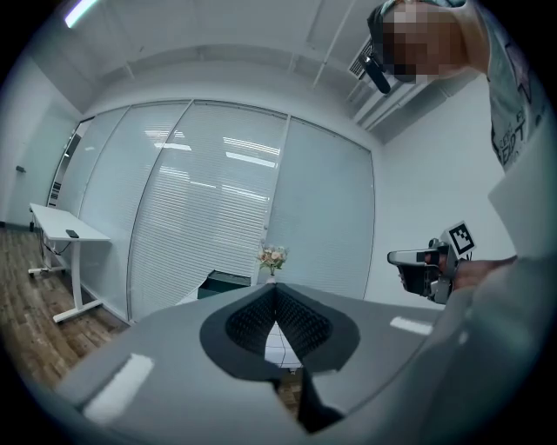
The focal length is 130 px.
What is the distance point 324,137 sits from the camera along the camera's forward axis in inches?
49.01

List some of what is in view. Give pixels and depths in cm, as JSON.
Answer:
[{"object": "flower vase", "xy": [271, 256], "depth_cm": 70.0}]

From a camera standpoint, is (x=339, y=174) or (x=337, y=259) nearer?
(x=337, y=259)

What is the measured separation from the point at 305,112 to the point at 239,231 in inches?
58.48

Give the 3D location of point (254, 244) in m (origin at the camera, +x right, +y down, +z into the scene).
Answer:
(-0.167, 0.176, 0.957)

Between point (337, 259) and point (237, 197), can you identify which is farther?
point (337, 259)

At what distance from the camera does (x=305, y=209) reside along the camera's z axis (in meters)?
1.07

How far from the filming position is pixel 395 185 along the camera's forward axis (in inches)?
49.80

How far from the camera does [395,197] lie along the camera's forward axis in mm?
1248

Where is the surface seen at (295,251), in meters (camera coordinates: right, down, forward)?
(0.144, 0.241, 1.009)

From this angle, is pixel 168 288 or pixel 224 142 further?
pixel 224 142

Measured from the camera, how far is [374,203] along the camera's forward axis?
1.26 metres

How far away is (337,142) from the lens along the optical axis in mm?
1276

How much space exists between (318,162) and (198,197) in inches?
43.51

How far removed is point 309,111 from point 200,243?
1.76 meters

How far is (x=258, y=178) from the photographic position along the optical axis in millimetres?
1030

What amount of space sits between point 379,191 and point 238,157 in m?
1.58

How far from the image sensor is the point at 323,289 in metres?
1.01
